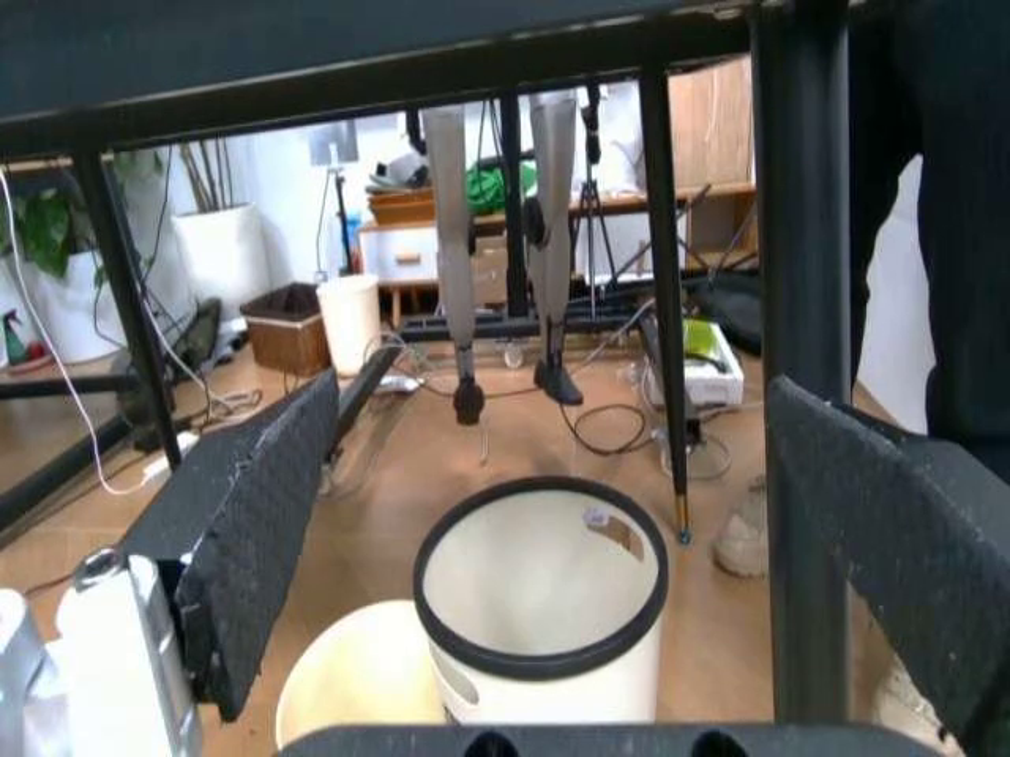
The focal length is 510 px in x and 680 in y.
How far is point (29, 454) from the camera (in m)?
1.860
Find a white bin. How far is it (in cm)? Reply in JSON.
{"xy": [542, 600], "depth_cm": 58.9}
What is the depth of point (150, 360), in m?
1.214
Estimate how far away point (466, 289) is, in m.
1.230
